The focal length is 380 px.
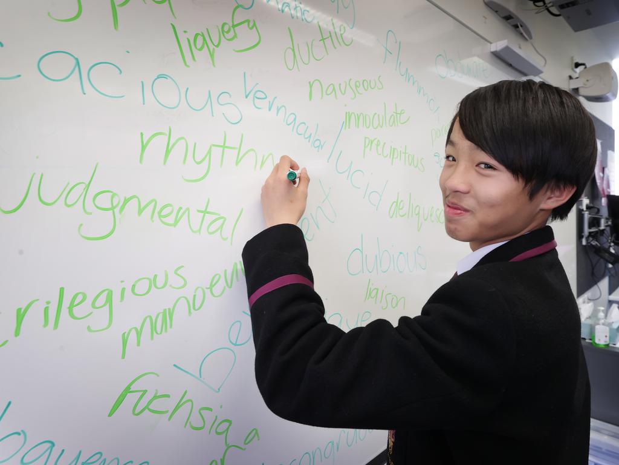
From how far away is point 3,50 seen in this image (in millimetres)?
432

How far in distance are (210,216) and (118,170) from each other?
0.50 ft

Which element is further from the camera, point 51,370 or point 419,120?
point 419,120

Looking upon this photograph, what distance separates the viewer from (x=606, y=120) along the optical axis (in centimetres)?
256

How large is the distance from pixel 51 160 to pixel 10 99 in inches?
3.0

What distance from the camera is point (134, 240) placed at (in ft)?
1.77

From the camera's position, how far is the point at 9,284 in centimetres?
45

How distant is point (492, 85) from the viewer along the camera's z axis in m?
0.56

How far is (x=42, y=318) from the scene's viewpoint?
18.5 inches

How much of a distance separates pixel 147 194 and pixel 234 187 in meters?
0.14

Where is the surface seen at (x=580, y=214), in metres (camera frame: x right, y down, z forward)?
(1.48, -0.10, 2.08)

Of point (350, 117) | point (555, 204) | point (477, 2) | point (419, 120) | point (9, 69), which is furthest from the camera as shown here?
point (477, 2)

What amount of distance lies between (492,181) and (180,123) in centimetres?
46

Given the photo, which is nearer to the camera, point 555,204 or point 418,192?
point 555,204

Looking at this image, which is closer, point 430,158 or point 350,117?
point 350,117

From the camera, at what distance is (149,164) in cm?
55

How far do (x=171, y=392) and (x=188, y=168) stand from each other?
0.34m

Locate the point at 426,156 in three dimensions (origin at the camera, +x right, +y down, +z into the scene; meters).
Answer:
(0.32, -0.21, 1.04)

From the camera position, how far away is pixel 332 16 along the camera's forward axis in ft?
2.55

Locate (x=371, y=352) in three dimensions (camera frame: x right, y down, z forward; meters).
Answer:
(0.07, 0.14, 0.44)

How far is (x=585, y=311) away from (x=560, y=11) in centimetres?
130

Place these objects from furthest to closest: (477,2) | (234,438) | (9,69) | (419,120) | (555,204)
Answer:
1. (477,2)
2. (419,120)
3. (234,438)
4. (555,204)
5. (9,69)

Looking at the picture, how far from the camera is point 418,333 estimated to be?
0.45m
